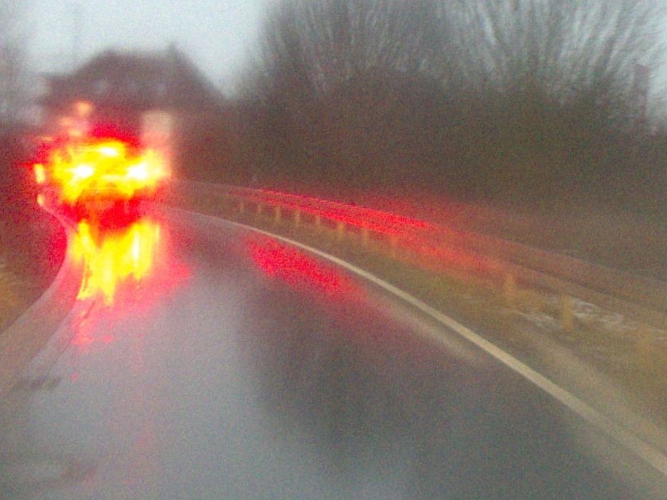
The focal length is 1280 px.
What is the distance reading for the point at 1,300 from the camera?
1086 centimetres

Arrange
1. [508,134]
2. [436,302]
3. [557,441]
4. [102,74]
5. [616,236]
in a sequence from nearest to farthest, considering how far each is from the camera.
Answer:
[557,441] → [436,302] → [508,134] → [616,236] → [102,74]

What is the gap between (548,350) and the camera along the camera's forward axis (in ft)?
35.2

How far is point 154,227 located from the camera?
1672 inches

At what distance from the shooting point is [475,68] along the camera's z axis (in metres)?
22.4

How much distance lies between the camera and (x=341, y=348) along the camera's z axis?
109ft

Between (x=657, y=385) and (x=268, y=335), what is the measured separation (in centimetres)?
2594

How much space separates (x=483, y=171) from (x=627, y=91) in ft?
9.76

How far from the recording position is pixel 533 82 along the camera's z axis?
22.9 meters

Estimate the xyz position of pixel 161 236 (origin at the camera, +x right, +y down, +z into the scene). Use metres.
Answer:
(-5.68, -0.45, 42.57)

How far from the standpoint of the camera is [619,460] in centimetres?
693

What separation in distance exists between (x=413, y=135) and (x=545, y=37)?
498 inches

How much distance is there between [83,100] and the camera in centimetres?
6095

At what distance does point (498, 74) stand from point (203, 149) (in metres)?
19.9

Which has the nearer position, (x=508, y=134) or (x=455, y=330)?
(x=455, y=330)

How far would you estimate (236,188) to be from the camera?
43316mm

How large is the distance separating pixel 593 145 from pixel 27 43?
39.2 ft

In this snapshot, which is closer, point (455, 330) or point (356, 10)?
point (455, 330)

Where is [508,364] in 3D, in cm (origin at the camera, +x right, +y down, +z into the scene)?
(137, 85, 1005)

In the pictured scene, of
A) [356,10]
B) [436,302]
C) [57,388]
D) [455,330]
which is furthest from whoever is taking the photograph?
[356,10]

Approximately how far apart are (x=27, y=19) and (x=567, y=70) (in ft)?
38.9

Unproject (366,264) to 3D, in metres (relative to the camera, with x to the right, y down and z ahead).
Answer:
(0.48, 0.20, 18.14)
